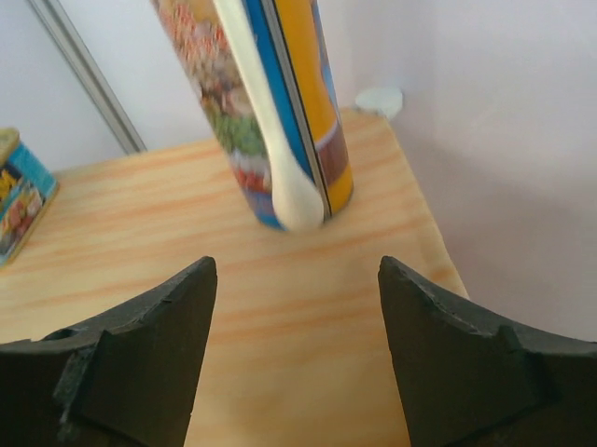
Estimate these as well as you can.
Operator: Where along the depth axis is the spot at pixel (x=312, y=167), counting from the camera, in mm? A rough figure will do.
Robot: 175 mm
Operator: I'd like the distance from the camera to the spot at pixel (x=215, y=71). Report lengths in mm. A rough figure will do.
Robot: 140 mm
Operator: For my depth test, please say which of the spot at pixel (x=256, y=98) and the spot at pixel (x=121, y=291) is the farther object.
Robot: the spot at pixel (x=121, y=291)
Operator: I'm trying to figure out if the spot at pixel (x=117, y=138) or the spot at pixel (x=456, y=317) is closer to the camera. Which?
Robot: the spot at pixel (x=456, y=317)
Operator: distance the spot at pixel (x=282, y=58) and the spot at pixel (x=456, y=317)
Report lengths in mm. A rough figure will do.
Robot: 112 mm
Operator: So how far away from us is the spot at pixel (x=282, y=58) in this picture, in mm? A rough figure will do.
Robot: 141 mm
